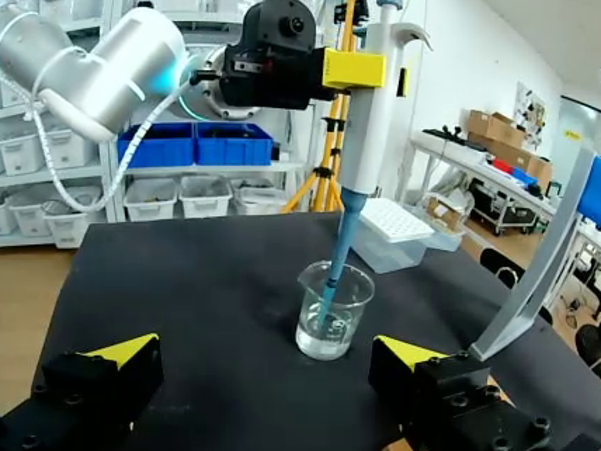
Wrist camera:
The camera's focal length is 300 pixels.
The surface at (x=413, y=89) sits 2438 millimetres from the camera.
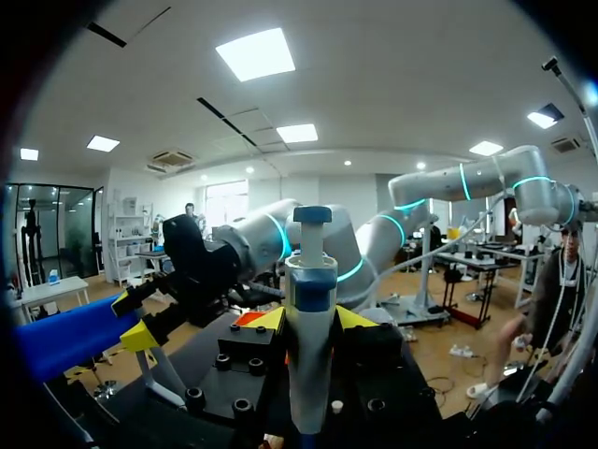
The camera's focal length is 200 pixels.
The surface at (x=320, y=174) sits 5259 millimetres from the camera.
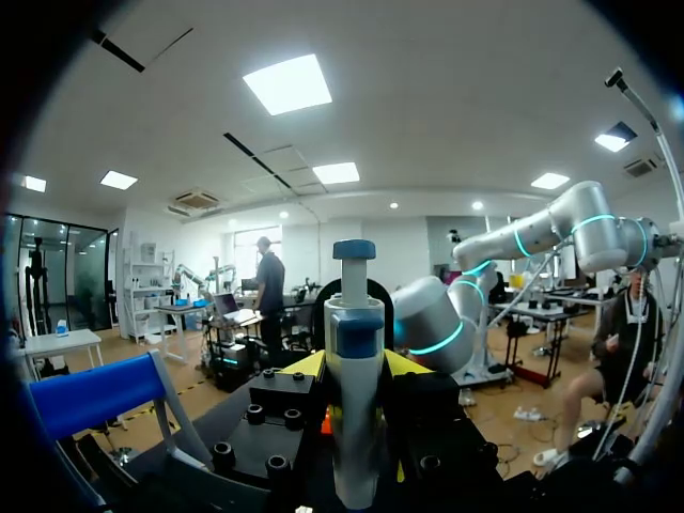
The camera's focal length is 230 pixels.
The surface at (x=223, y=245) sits 5714 millimetres from the camera.
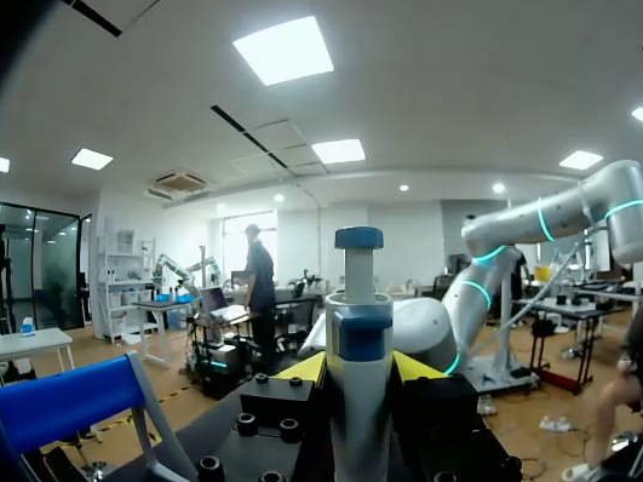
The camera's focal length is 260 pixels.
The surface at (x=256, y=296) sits 2407 millimetres from the camera.
